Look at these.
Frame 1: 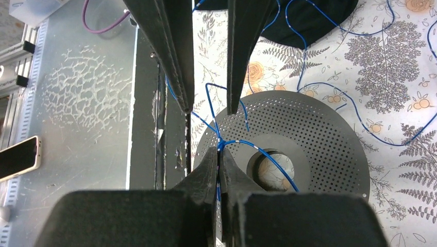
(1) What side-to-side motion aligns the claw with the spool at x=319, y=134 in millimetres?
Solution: right 112 millimetres
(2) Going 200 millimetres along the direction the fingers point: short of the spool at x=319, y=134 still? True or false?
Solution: false
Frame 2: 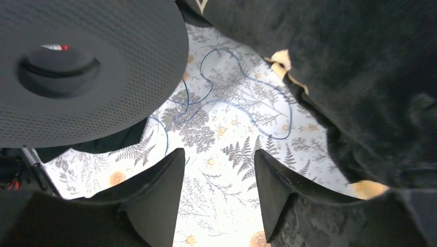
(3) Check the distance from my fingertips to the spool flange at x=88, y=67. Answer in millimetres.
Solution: roughly 122 millimetres
